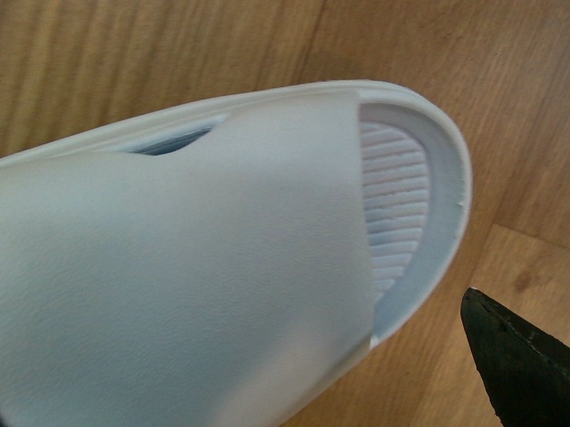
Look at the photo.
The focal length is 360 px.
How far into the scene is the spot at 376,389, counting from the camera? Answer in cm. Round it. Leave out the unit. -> 15
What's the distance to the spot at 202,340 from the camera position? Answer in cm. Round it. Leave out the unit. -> 8
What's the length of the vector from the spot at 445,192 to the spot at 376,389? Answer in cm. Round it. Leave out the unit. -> 9
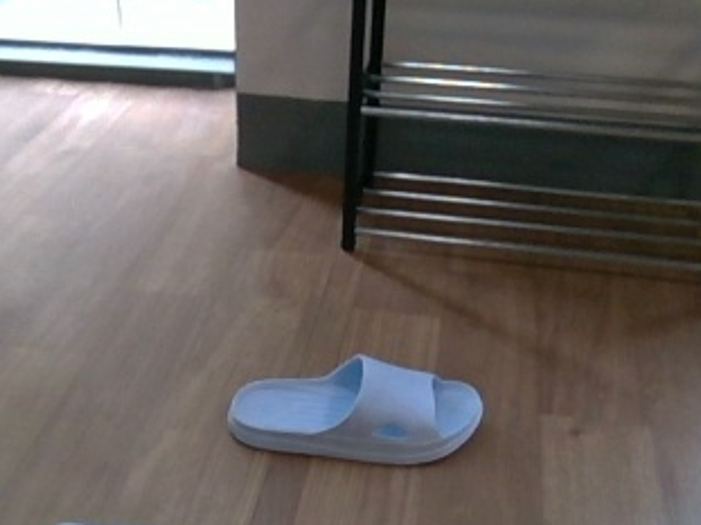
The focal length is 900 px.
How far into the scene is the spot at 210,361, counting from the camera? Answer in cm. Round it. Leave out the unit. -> 96
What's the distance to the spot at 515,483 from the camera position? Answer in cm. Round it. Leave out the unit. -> 83
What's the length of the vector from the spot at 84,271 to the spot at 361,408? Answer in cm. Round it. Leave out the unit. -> 46
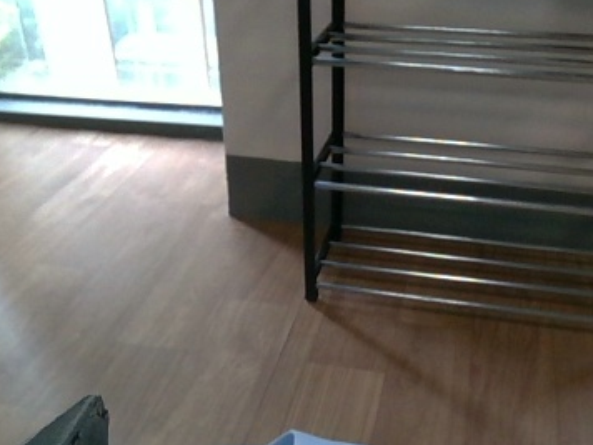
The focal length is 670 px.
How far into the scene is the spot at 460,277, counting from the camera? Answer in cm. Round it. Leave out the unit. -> 100
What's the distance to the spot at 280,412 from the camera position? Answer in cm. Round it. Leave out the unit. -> 79
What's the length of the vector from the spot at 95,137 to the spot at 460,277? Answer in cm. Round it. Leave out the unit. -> 96
